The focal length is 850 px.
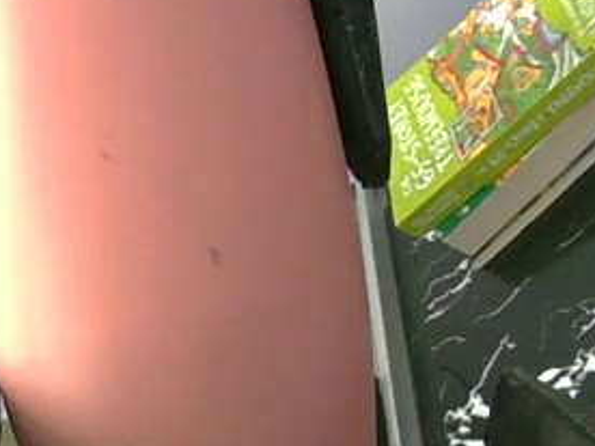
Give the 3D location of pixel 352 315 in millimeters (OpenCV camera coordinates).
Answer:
(8, 15, 132)

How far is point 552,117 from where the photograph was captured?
0.505m

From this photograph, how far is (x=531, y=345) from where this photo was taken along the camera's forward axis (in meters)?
0.505

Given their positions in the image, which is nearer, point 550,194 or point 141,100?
point 141,100

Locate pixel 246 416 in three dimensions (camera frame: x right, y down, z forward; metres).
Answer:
(-0.007, 0.027, 0.117)

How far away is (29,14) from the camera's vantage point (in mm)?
133

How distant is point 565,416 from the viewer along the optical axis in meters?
0.113

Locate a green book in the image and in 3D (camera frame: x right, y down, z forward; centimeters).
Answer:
[522, 67], at (13.4, -9.2, 52.0)

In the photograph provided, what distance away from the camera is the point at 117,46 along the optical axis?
13.0 cm

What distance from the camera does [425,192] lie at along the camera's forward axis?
0.555 m

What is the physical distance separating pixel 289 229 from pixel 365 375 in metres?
0.026

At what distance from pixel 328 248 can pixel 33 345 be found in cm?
4.7

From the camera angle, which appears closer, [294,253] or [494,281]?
[294,253]

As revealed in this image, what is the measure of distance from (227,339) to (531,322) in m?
0.425

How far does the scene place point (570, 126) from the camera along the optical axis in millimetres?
510

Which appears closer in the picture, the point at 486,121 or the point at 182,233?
the point at 182,233

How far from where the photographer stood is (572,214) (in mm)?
522

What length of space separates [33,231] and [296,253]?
39 millimetres
